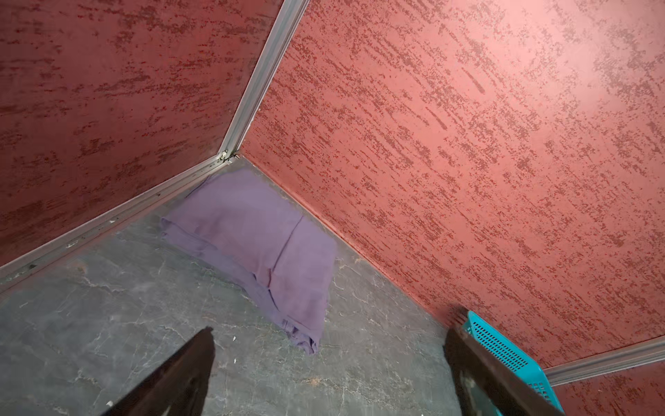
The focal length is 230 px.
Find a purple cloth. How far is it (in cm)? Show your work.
Position in the image: (234, 224)
Opposite edges: (192, 192), (327, 302)
Span in pixels = sqrt((327 - 192)^2 + (302 - 192)^2) = 174 px
True span: about 33.5 cm
Depth = focal length * true span / span in pixels = 230 * 33.5 / 174 = 44.3 cm
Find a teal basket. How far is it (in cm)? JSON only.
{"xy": [504, 350], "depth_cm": 71.5}
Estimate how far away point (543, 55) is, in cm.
41.5
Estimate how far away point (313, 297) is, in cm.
48.2
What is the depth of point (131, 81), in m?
0.285
